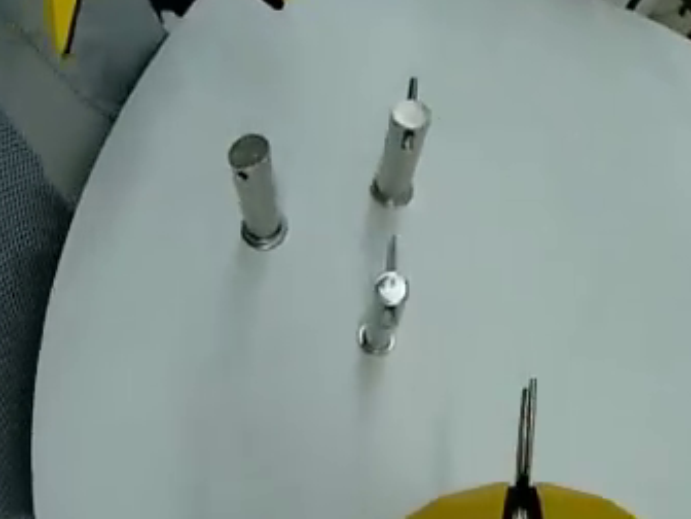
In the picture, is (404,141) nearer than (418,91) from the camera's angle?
Yes

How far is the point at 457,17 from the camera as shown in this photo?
0.354 metres

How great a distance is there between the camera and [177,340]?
8.37 inches

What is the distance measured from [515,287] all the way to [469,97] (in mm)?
154

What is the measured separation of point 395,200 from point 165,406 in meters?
0.169

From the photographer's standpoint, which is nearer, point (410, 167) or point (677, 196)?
point (410, 167)

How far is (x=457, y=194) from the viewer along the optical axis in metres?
0.258

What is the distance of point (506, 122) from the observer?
0.292 metres

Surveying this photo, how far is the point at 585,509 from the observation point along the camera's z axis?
2.93 inches

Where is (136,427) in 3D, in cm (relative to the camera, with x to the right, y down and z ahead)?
(-11.3, 7.7, 19.2)

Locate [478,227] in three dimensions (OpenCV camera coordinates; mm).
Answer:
(78, -19, 249)

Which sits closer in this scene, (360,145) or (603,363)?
(603,363)

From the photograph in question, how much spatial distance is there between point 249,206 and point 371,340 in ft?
0.286

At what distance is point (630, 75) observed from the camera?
349 mm

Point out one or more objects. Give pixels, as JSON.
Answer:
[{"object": "thin cotter pin", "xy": [525, 423]}]

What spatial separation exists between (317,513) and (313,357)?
75 mm

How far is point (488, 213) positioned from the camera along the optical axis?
9.99 inches

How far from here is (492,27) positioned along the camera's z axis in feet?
1.155
